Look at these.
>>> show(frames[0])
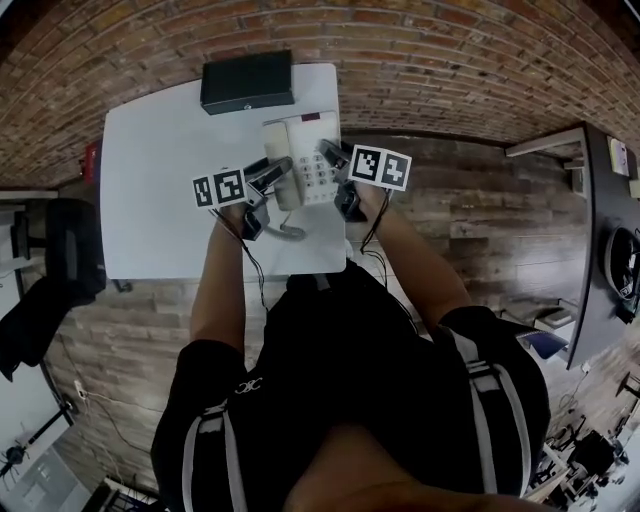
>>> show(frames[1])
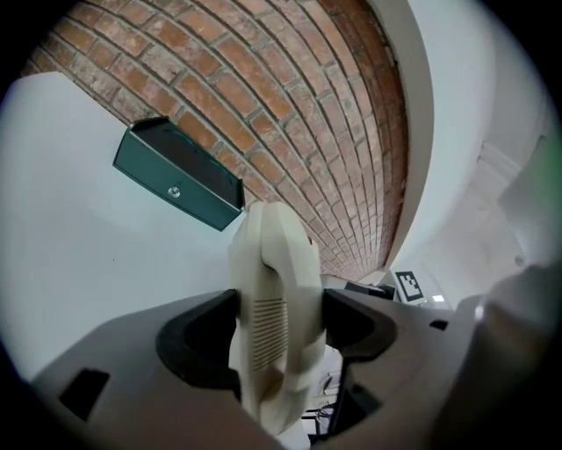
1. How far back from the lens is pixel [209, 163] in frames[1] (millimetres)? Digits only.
265
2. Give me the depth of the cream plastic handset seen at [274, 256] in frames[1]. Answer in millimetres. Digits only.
77
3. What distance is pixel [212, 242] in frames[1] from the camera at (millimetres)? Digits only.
251
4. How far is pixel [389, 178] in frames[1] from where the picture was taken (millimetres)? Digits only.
527
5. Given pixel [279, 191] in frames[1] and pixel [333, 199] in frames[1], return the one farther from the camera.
pixel [333, 199] in frames[1]
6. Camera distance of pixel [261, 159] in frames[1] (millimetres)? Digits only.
336
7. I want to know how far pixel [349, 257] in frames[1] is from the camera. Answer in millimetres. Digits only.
1079
